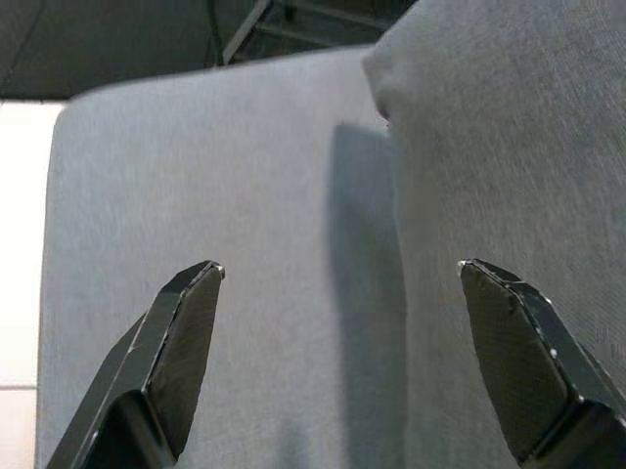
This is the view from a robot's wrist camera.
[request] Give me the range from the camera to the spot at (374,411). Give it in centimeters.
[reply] Approximately 30.1 cm.
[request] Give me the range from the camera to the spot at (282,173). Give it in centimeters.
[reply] Approximately 39.9 cm.
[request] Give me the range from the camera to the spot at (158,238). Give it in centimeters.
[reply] Approximately 35.0 cm.
